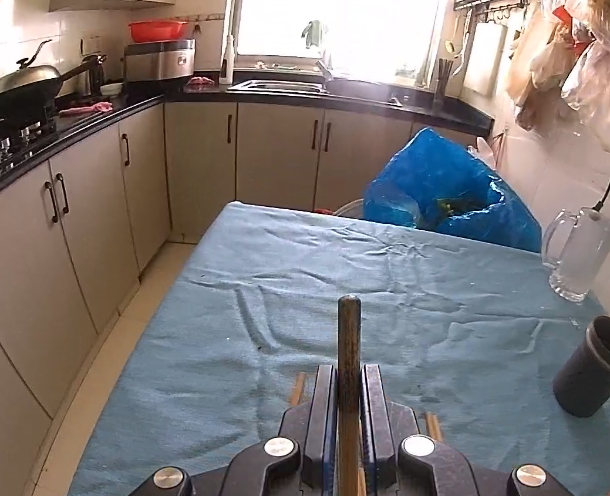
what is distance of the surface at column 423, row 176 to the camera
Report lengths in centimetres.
84.6
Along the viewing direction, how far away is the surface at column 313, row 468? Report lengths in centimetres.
7.1
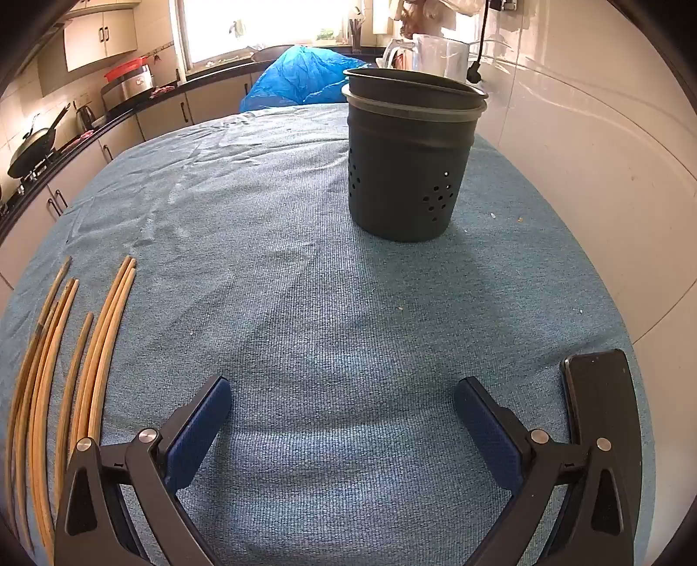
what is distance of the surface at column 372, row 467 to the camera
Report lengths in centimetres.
8.5
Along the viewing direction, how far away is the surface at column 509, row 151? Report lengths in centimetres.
39.9
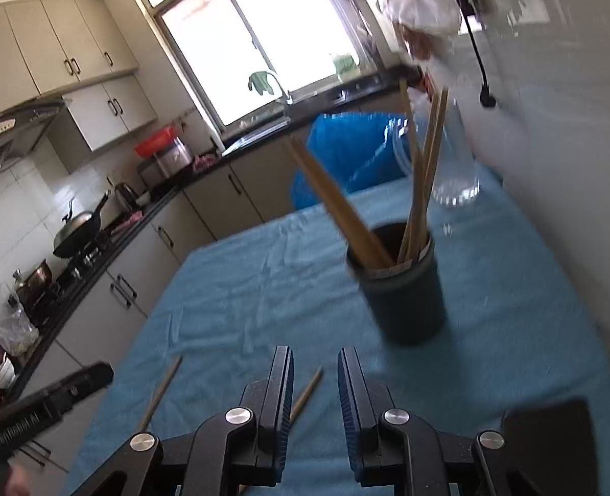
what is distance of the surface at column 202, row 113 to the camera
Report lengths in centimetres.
200.5
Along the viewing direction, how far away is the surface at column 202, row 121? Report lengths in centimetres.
203.2
